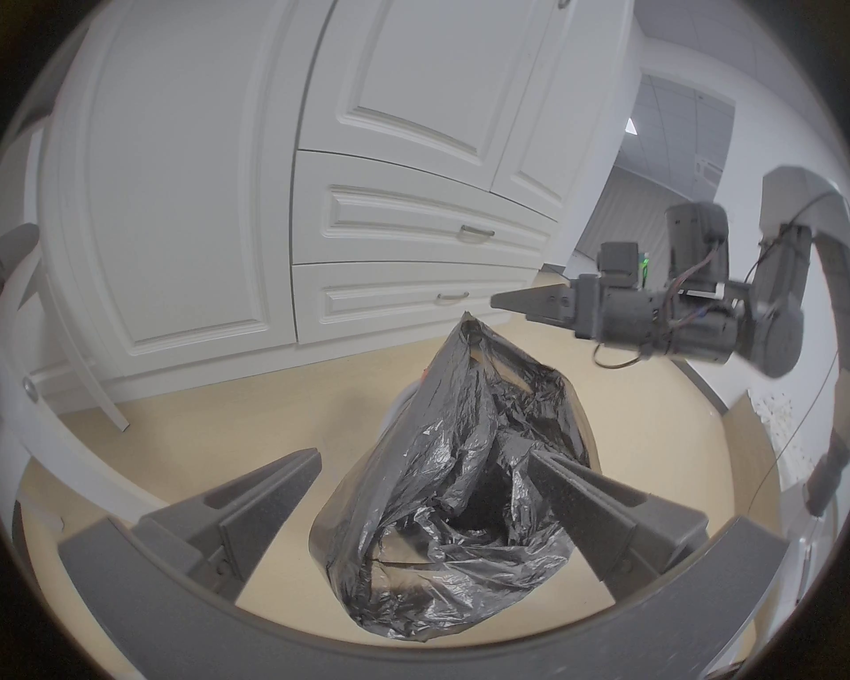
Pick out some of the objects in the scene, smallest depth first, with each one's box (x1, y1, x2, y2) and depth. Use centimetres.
1. white cabinet: [292, 151, 557, 268], 33.4 cm
2. white cabinet: [292, 262, 537, 344], 44.5 cm

